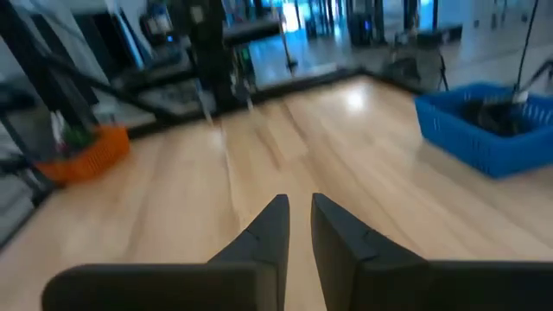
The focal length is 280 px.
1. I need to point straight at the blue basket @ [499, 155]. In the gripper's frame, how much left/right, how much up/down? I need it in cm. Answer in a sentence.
Shift 22.0 centimeters right and 4.3 centimeters down.
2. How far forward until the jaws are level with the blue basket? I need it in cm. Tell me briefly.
Around 17.0 centimeters to go.
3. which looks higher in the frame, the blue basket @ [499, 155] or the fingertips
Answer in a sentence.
The blue basket @ [499, 155] is higher in the frame.
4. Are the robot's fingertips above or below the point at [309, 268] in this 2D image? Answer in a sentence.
The robot's fingertips appear above the point at [309, 268] in the 2D image.
